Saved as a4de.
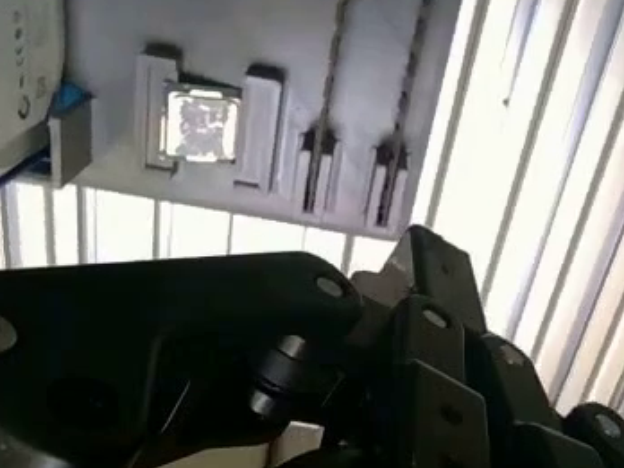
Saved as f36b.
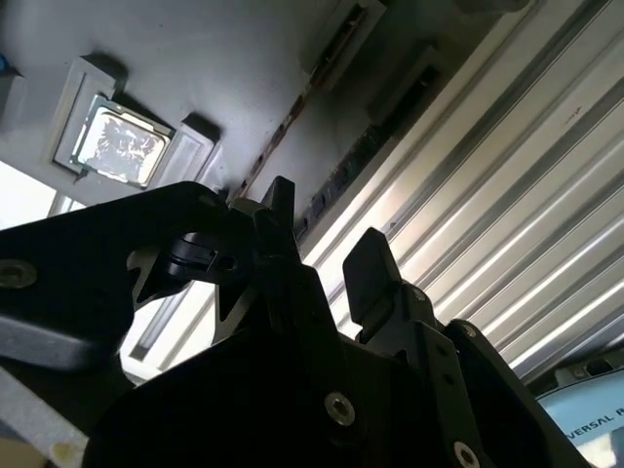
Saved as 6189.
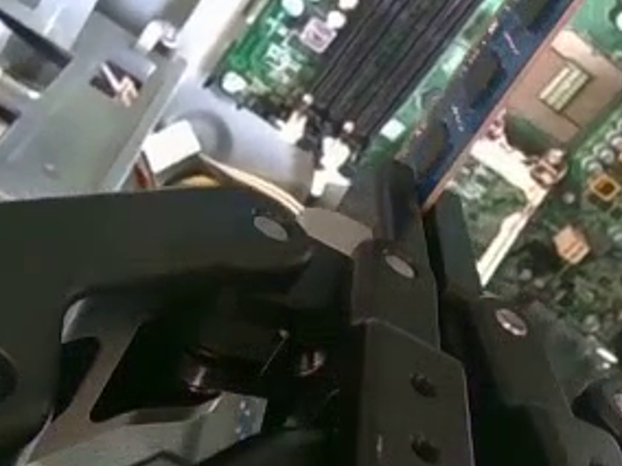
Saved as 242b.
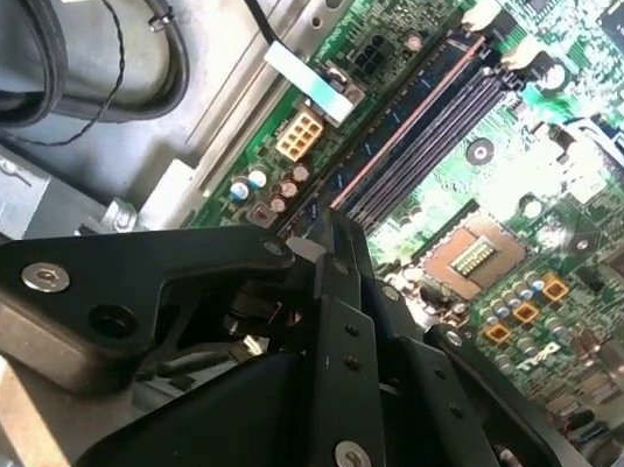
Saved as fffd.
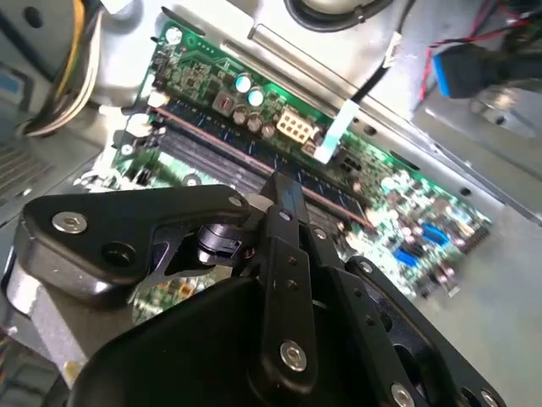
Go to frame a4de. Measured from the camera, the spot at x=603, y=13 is 320 millimeters away.
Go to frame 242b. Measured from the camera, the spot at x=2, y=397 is 67 millimeters away.
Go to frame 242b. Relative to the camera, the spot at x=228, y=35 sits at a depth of 189 millimeters.
